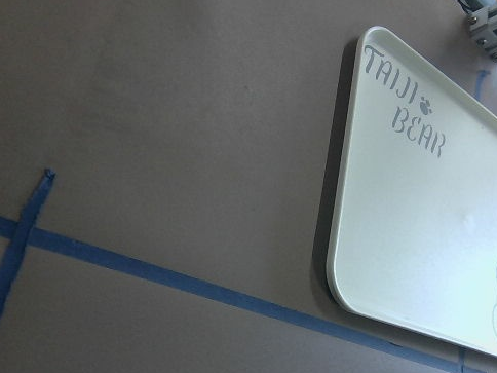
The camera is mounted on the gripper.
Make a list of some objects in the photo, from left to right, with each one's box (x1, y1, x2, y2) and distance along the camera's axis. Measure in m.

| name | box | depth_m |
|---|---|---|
| blue tape | [30, 228, 457, 373] | 0.259 |
| blue tape | [473, 70, 490, 101] | 0.558 |

